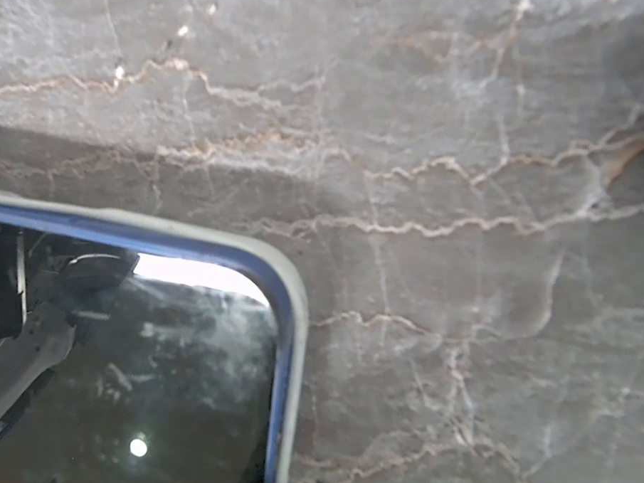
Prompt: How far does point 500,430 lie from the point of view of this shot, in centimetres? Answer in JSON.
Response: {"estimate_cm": 9.4}

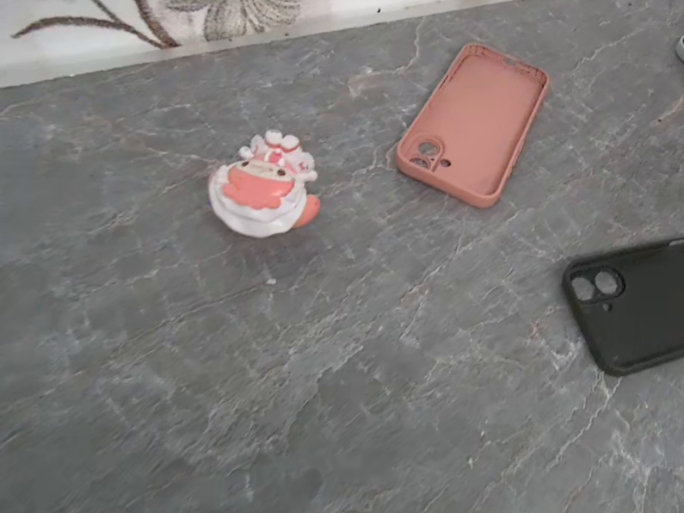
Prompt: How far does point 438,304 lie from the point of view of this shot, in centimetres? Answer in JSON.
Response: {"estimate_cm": 33.4}

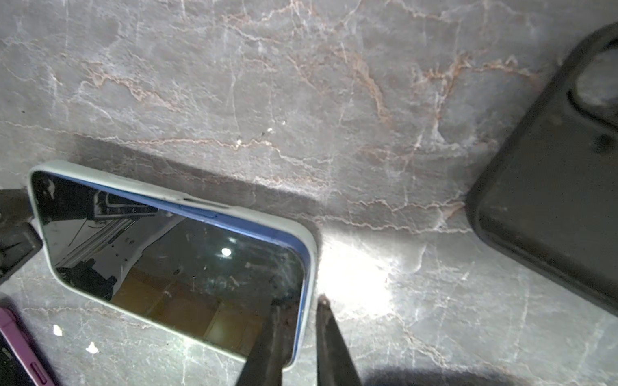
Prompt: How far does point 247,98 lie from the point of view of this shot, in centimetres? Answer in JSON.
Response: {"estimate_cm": 11.2}

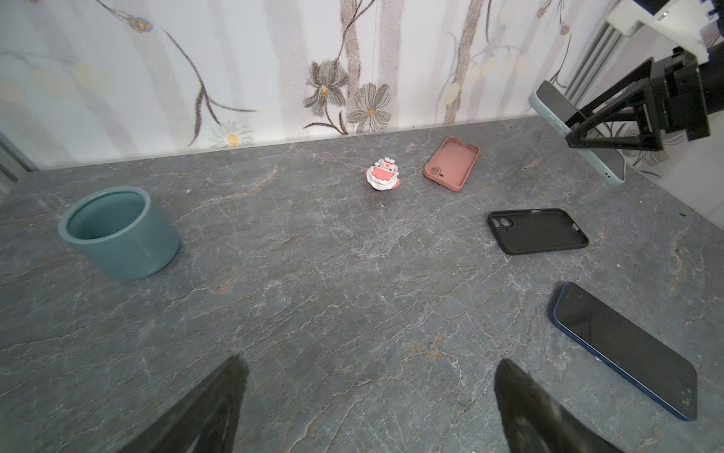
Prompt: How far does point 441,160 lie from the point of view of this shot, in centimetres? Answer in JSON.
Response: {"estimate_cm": 50.2}

